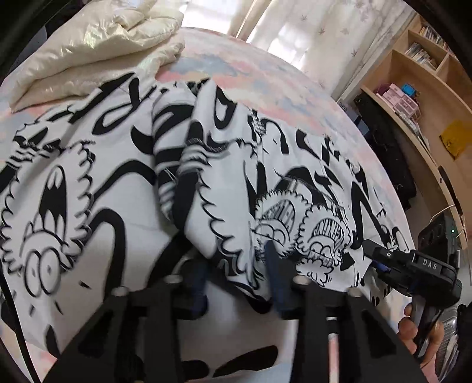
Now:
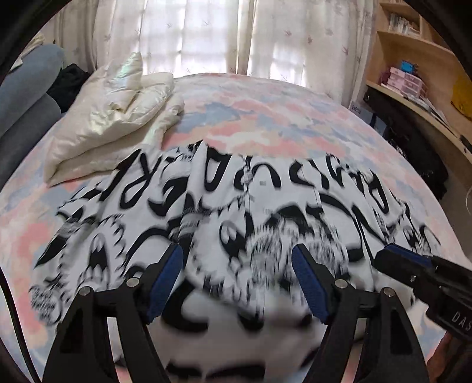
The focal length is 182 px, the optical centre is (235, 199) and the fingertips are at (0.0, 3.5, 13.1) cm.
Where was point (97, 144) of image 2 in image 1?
[83, 61]
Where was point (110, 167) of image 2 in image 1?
[88, 91]
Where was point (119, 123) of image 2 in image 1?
[118, 38]
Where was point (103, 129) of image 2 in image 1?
[97, 42]
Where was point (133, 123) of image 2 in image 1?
[134, 42]
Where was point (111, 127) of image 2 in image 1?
[108, 42]
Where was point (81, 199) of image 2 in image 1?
[46, 121]
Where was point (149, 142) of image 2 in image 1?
[144, 68]
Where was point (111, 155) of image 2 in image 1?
[94, 76]
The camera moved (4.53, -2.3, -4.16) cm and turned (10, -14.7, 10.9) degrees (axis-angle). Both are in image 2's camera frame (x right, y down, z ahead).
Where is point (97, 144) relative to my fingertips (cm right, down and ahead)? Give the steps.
Match in image 1: (83, 61)
Lens distortion: too large to triangulate
Depth ≈ 21.8 cm
Right of the camera ≈ -22.0 cm
Down from the camera ≈ -8.8 cm
Offset = (right, down, depth) − fingertips = (-22.0, -8.8, 21.8) − (0.0, 3.5, 13.1) = (-22.0, -12.3, 8.7) cm
Between the fingers? no
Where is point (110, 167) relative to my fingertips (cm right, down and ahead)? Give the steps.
Match in image 1: (88, 91)
Lens distortion: too large to triangulate
Depth ≈ 24.4 cm
Right of the camera ≈ -20.5 cm
Down from the camera ≈ -5.3 cm
Offset = (right, down, depth) − fingertips = (-20.5, -5.3, 24.4) − (0.0, 3.5, 13.1) = (-20.5, -8.8, 11.3) cm
Between the fingers? no
